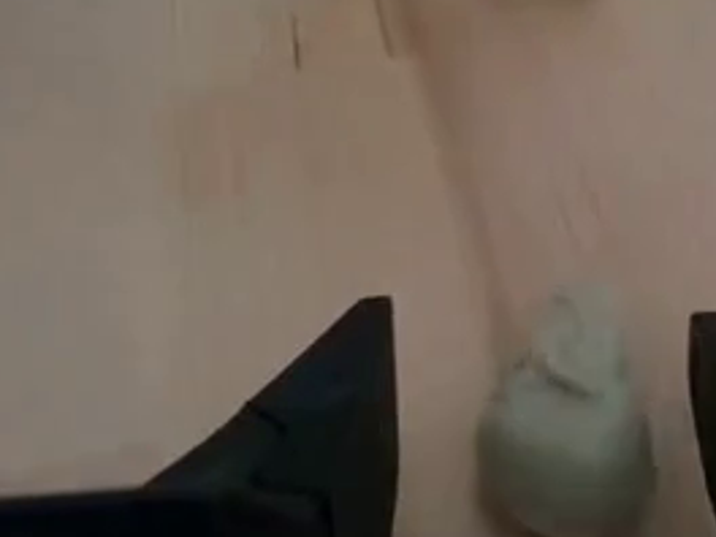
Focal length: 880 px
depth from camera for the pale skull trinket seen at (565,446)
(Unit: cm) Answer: 10 cm.
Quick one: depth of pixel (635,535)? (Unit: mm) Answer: 110 mm.
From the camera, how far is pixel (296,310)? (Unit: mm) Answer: 135 mm.
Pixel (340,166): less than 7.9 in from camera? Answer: Yes.
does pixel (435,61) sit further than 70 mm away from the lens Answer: Yes.
